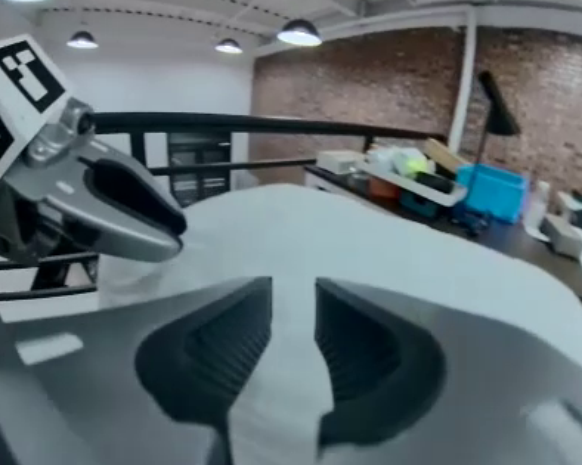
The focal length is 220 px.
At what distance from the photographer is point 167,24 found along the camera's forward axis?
3.350 meters

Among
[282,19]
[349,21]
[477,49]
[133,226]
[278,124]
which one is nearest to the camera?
[133,226]

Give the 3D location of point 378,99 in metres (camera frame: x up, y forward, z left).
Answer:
(1.889, 2.731, -1.320)

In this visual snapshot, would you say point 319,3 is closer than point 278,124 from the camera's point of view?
No

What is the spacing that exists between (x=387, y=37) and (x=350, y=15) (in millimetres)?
801

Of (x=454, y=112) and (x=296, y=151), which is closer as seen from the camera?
(x=454, y=112)

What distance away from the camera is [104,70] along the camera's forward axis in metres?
3.253

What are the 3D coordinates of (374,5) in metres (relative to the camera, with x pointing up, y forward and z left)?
(3.436, 2.171, -1.358)

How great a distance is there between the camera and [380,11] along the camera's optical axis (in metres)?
2.162

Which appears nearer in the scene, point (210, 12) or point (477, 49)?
point (477, 49)

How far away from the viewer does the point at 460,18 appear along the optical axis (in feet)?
4.593

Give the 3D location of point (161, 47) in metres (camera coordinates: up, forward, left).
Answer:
(4.188, 3.654, 3.200)

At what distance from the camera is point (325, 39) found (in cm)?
302.5

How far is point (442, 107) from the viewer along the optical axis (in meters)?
2.086

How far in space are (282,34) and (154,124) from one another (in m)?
2.366

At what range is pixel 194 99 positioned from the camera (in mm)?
4883

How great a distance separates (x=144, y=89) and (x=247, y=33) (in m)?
3.237

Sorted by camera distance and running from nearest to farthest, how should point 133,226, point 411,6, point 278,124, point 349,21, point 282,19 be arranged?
point 133,226 → point 278,124 → point 411,6 → point 349,21 → point 282,19

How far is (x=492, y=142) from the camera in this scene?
177.8 cm

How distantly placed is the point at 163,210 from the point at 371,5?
425.6cm

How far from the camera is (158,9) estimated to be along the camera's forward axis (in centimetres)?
275.8

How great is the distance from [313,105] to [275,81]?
5.600 feet

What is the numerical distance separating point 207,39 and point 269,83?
6.797ft
